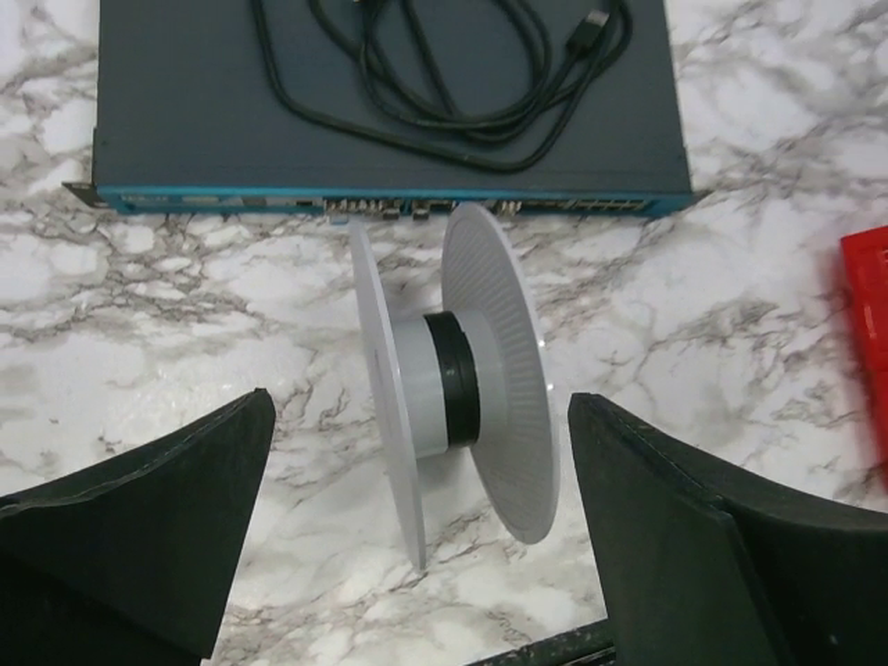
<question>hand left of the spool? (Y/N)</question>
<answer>Y</answer>
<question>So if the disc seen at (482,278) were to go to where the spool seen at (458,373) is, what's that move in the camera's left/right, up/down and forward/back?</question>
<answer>Left 0.013 meters / down 0.051 meters / back 0.005 meters</answer>
